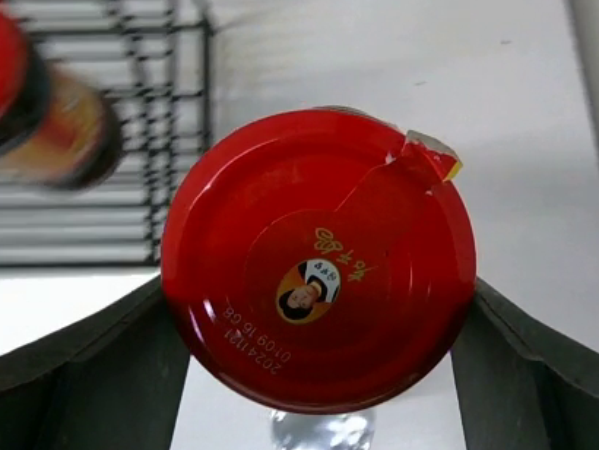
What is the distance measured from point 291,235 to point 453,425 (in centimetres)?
40.0

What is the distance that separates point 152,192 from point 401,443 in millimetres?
285

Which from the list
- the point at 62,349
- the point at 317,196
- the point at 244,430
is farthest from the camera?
the point at 244,430

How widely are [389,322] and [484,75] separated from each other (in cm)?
40.8

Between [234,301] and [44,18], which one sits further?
[44,18]

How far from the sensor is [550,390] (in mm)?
73

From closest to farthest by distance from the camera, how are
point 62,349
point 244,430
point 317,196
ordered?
point 62,349 → point 317,196 → point 244,430

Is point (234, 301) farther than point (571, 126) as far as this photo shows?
No

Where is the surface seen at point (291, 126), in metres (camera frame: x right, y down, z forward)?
(-0.001, -0.020, 0.115)

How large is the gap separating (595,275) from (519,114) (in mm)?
149

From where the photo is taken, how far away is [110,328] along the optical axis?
0.103 metres

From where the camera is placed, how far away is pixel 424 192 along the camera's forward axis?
0.377 ft

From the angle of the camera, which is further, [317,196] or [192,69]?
[192,69]

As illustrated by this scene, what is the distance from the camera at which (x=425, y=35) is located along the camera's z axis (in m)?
0.477

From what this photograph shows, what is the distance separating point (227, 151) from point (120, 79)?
1.326 ft

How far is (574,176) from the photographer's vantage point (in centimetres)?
46.7

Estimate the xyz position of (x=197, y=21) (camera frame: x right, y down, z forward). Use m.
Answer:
(-0.085, -0.172, 0.483)

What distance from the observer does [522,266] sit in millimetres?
465

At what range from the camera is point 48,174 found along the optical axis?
28.4 centimetres

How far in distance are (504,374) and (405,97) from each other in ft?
1.346

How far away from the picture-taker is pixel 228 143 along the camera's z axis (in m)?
0.118

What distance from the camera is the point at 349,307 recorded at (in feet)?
0.392

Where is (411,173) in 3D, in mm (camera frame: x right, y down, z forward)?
(23, -10, 114)
